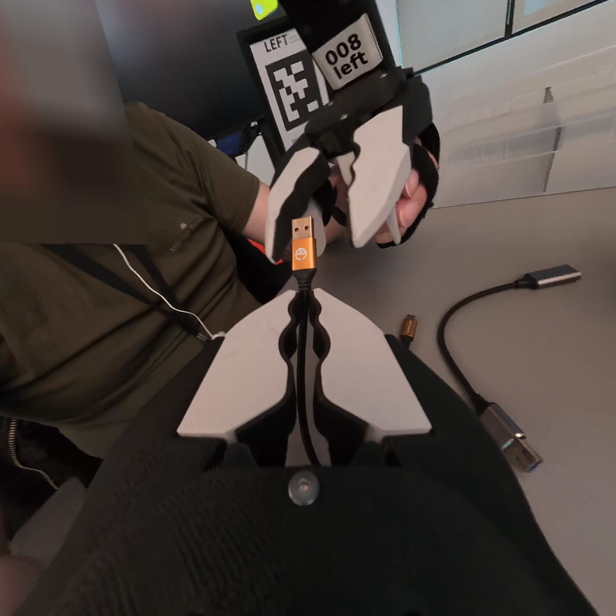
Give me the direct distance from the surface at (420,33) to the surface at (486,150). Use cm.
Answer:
262.2 cm
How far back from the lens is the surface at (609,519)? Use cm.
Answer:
11.9 cm
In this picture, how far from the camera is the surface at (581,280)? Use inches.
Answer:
8.5 in
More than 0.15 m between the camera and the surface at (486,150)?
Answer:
yes
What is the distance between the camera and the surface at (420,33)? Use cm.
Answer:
198.2 cm
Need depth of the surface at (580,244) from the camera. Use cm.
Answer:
24.5 cm
